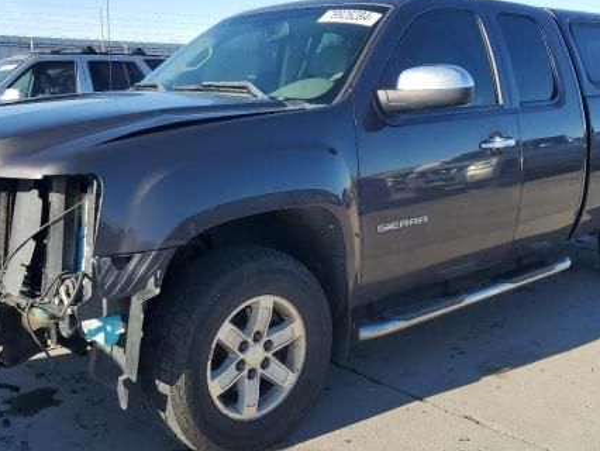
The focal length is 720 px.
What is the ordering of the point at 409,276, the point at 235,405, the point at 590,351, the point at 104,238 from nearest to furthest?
the point at 104,238 < the point at 235,405 < the point at 409,276 < the point at 590,351

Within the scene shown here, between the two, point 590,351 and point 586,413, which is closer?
point 586,413

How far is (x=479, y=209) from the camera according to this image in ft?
13.3

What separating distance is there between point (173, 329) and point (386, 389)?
5.04 ft

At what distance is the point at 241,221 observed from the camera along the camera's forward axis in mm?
3277

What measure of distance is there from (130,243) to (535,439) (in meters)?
2.13

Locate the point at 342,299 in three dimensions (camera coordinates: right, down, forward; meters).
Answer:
(0.21, 0.36, 3.52)

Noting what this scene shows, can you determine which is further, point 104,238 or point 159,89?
point 159,89

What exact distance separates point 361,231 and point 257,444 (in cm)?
108

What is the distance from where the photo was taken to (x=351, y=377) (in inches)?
162

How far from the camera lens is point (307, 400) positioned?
11.2 ft

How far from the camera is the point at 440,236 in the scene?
12.6 feet

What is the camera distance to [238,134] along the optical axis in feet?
9.77

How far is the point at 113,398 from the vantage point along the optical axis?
3.76 metres

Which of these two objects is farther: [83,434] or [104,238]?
[83,434]

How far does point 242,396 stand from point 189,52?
7.66 feet

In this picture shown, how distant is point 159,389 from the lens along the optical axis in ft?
9.58

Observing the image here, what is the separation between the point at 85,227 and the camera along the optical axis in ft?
8.75

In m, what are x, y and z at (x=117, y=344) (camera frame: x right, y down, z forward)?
(-0.73, 0.47, 2.87)

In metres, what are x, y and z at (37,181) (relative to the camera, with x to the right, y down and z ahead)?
(-1.03, -0.17, 2.81)

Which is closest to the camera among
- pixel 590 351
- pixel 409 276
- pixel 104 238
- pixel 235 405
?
pixel 104 238

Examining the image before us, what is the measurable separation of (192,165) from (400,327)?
4.90ft

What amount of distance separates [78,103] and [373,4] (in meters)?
1.65
